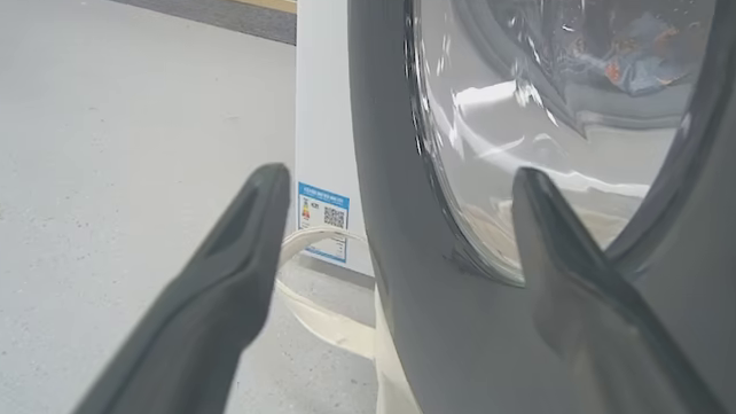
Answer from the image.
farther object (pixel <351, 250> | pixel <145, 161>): pixel <145, 161>
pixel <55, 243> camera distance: 84 cm
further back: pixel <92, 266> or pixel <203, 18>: pixel <203, 18>
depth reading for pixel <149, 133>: 106 cm
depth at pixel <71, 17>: 145 cm
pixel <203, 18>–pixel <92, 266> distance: 88 cm
